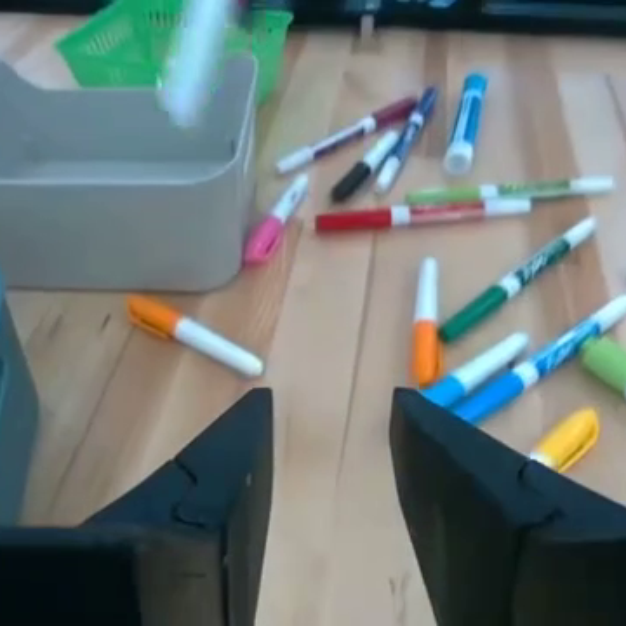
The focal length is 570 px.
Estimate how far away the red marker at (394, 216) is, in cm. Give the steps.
Physical size ≈ 13.6 cm
Edge pixels: (315, 225), (529, 202)
Apparent size = sqrt((529 - 315)^2 + (225 - 202)^2) = 215 px
Depth = focal length * physical size / apparent size = 570 * 13.6 / 215 = 36.1 cm
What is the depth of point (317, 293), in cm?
31.9
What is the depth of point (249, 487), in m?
0.073
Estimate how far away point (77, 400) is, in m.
0.277
